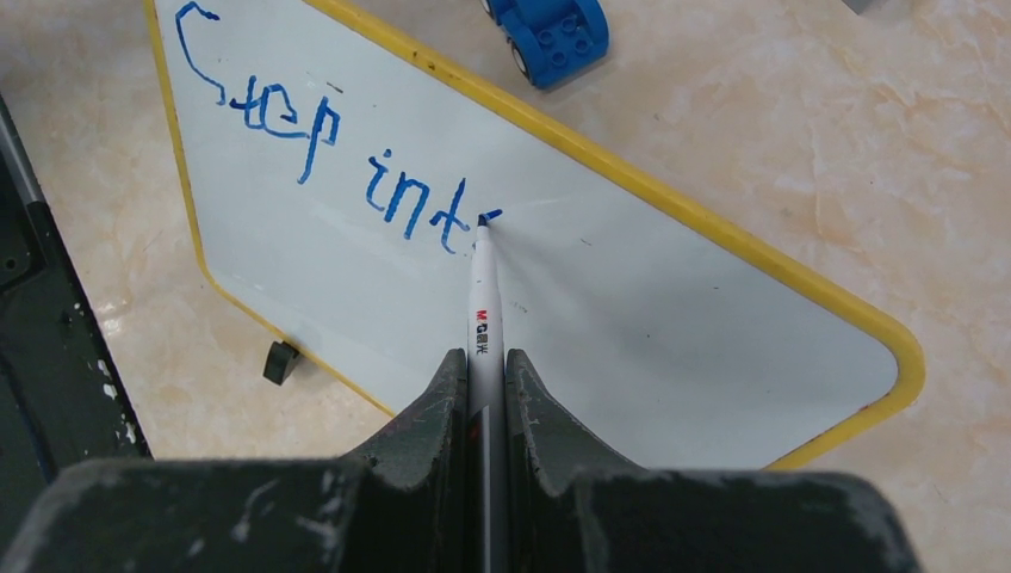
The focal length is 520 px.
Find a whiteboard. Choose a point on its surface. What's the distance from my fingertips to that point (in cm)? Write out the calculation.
Where the fingertips would meet: at (492, 361), depth ≈ 14.9 cm
Whiteboard: at (348, 161), depth ≈ 19.7 cm
Ahead = object depth - fingertip depth = 19.7 - 14.9 = 4.8 cm
Right of the fingertips ≈ -5.6 cm
Down from the fingertips ≈ -7.0 cm
Distance = √(ahead² + right² + down²) = √(4.8² + (-5.6)² + (-7.0)²) = 10.2 cm
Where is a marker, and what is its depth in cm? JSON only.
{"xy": [485, 346], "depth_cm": 13.6}
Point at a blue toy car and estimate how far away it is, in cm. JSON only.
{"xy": [556, 29], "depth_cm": 32.2}
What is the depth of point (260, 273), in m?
0.28
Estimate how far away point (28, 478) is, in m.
0.34
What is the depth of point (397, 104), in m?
0.17
